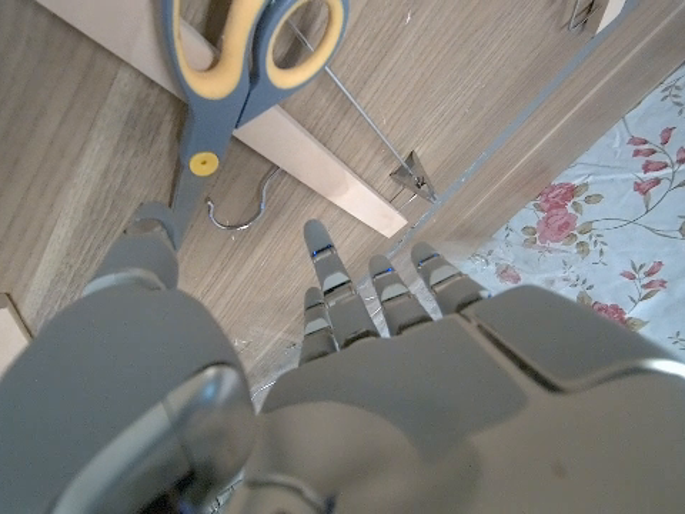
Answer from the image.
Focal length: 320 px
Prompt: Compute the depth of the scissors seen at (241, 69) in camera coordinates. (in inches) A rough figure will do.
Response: Roughly 6 in.

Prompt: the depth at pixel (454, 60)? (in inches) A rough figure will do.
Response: Roughly 10 in.

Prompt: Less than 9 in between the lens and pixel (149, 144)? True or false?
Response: True.

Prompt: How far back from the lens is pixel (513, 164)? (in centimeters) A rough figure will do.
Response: Roughly 46 cm.

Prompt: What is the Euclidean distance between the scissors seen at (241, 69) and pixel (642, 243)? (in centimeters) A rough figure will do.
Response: Roughly 63 cm.

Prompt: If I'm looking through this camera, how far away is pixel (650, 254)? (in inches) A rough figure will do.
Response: Roughly 20 in.

